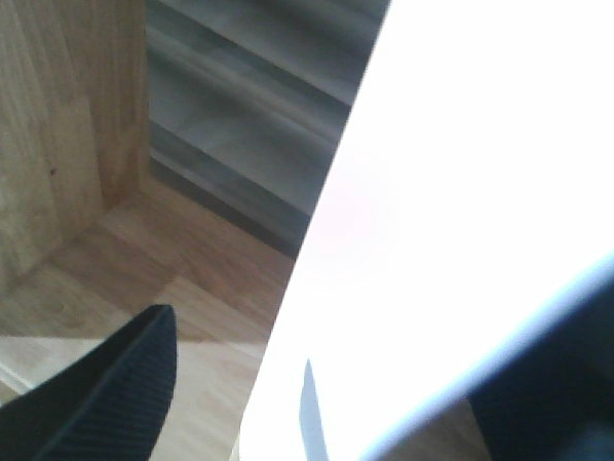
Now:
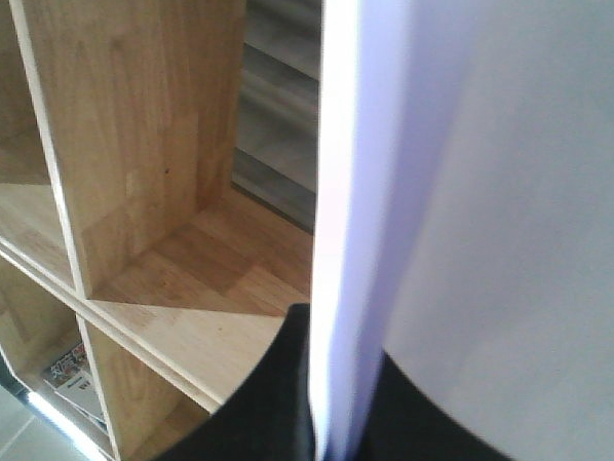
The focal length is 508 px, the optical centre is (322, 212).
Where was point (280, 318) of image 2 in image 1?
[207, 345]
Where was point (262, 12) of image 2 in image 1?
out of view
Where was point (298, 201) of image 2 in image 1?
[234, 186]
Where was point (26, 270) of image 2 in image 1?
out of view
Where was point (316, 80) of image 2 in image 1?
[245, 49]
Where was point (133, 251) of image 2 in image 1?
[21, 268]
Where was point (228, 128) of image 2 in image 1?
[137, 110]
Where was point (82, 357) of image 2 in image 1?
hidden
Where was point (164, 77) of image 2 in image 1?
[27, 57]
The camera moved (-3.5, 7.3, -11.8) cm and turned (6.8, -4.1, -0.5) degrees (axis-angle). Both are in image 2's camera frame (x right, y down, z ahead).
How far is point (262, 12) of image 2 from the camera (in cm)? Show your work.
Match in image 1: out of view, so can't triangulate
Depth by eye ≈ 72.3 cm
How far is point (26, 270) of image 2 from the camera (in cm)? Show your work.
Match in image 1: out of view, so can't triangulate
Depth by eye ≈ 68.9 cm
